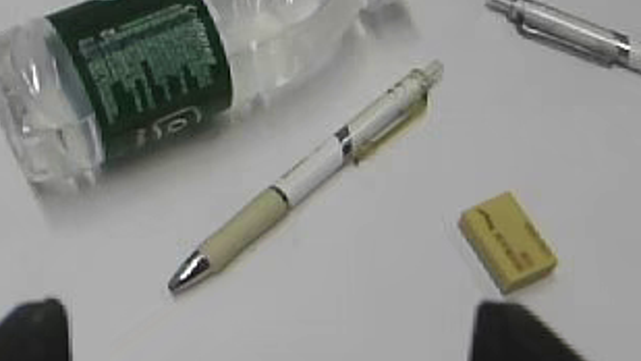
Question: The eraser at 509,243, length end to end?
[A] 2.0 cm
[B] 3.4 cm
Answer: B

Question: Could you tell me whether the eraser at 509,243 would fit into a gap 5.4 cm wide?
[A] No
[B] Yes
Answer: B

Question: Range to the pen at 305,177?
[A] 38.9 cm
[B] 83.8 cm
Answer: A

